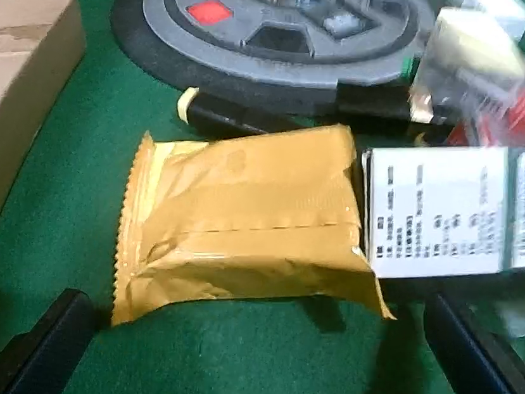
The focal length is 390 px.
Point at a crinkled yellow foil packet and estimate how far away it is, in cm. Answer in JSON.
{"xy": [259, 216], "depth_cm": 11.2}
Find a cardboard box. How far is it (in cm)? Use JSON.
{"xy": [446, 211], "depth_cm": 9.9}
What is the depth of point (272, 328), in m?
0.12
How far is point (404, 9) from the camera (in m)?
0.24
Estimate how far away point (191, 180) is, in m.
0.12
